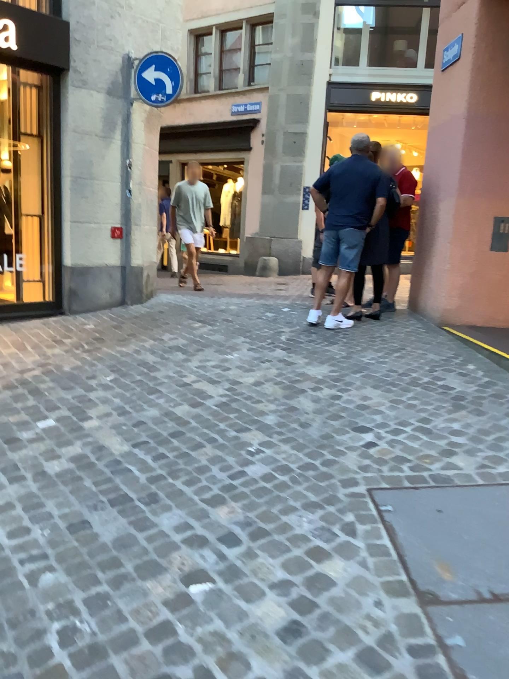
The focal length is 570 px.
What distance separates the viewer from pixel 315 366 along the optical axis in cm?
412

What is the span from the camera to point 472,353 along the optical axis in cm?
433

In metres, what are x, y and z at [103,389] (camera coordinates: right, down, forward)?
(-1.02, 0.39, 3.85)

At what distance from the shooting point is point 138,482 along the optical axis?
8.31ft

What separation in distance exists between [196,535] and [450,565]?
2.95ft

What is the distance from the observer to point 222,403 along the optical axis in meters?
3.49

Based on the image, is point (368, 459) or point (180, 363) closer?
point (368, 459)

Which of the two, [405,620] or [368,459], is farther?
[368,459]

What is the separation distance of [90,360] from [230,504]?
2.58 m

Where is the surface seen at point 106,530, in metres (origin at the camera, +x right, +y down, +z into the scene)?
(-0.56, 0.76, 2.16)

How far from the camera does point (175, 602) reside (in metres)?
1.75

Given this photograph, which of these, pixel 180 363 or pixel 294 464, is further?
pixel 180 363

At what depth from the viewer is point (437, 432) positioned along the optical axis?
9.63 ft

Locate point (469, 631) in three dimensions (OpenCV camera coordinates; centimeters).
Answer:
(61, 85, 160)

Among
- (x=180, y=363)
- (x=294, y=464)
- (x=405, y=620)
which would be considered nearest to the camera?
(x=405, y=620)

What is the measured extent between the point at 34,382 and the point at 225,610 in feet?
9.39

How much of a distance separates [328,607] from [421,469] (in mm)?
1018

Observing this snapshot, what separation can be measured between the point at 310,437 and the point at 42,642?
5.39ft

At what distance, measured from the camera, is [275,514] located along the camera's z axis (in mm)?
2234

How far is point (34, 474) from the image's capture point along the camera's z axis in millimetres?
2666

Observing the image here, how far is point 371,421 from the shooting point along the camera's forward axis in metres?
3.10

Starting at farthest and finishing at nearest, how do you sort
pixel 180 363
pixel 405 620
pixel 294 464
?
1. pixel 180 363
2. pixel 294 464
3. pixel 405 620

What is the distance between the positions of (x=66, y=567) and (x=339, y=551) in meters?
0.94
